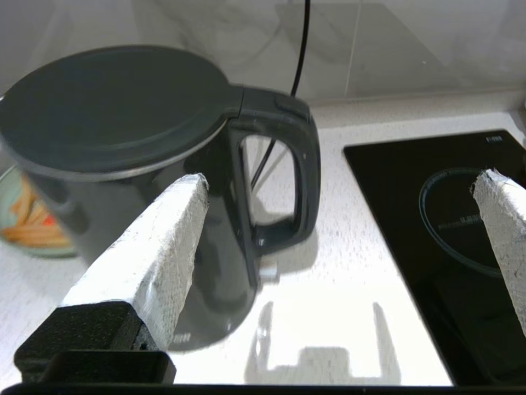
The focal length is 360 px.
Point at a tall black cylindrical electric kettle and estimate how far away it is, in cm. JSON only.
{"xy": [127, 117], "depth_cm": 19.6}
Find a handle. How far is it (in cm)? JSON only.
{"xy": [274, 114], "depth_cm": 21.9}
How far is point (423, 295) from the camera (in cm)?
40.2
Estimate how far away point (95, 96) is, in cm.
20.5
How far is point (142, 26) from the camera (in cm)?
42.9
